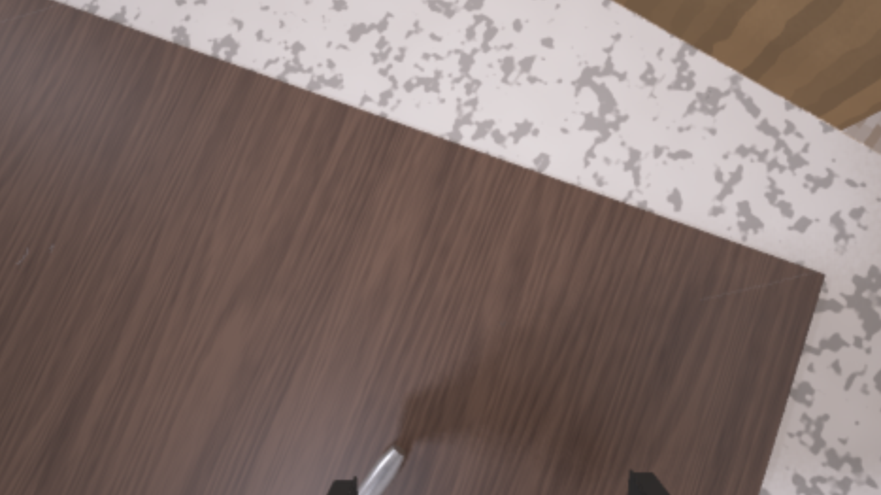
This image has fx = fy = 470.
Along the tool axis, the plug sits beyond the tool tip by 17 millimetres.
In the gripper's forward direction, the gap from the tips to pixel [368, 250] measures 55 millimetres.
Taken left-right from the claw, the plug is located 38 millimetres to the left.
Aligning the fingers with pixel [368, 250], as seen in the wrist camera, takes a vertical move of 61 millimetres up.
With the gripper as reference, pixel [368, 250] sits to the left.
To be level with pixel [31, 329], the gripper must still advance 58 millimetres.
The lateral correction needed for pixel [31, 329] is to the left.
